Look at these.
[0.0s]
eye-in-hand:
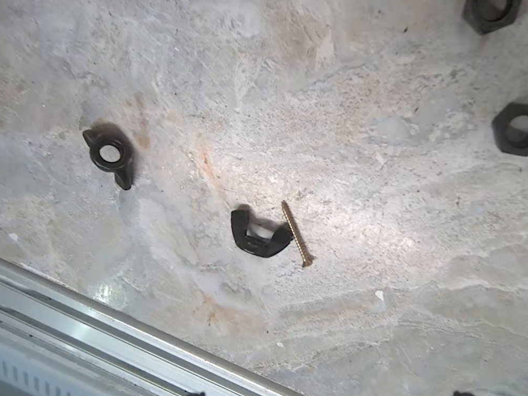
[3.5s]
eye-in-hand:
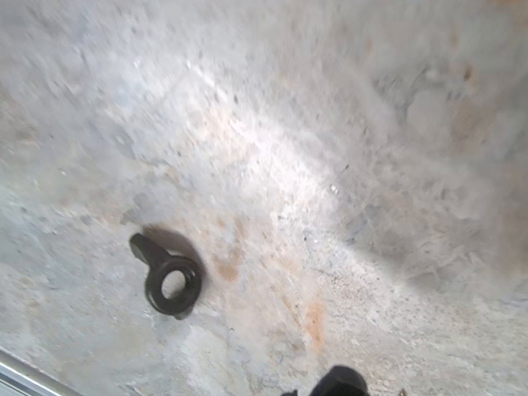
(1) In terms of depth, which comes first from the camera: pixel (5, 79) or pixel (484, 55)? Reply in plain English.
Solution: Measured from the camera, the closer of pixel (5, 79) and pixel (484, 55) is pixel (484, 55).
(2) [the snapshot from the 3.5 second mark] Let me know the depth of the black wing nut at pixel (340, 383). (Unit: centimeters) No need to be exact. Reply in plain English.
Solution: Looking through the camera, the black wing nut at pixel (340, 383) is about 8 centimetres away.
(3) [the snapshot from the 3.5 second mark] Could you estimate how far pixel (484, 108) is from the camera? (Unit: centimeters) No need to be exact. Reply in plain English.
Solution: Pixel (484, 108) lies at roughly 9 centimetres from the camera.
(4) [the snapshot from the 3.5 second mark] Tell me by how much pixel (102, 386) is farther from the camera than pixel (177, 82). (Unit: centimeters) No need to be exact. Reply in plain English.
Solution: Pixel (102, 386) is more remote from the camera than pixel (177, 82) by 9 centimetres.
